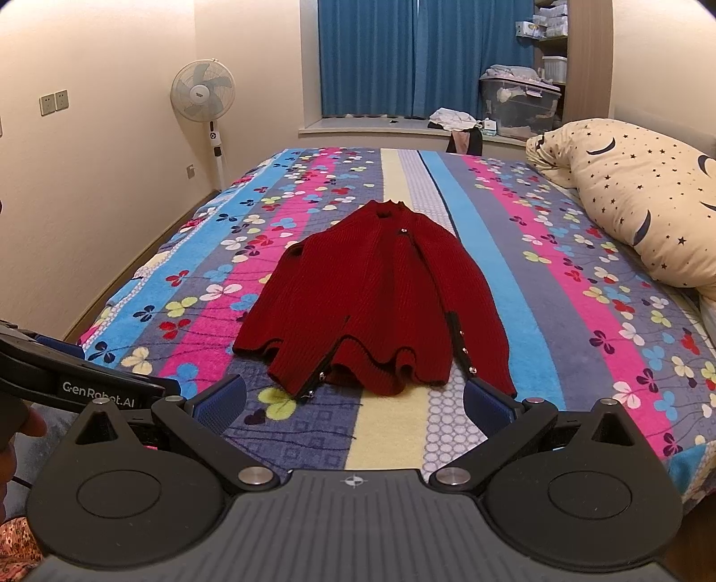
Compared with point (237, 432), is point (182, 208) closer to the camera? no
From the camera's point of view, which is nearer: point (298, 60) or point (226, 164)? point (298, 60)
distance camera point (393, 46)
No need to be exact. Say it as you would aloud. two hundred nineteen centimetres
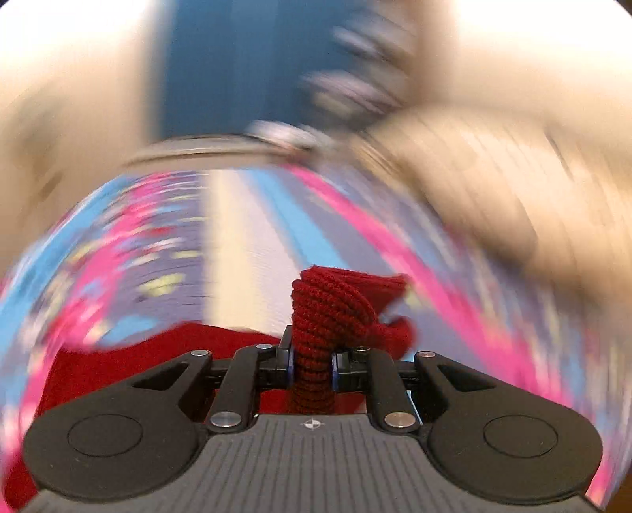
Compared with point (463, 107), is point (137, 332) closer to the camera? yes
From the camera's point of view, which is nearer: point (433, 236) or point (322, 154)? point (433, 236)
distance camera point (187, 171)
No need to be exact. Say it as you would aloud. one hundred thirty-six centimetres
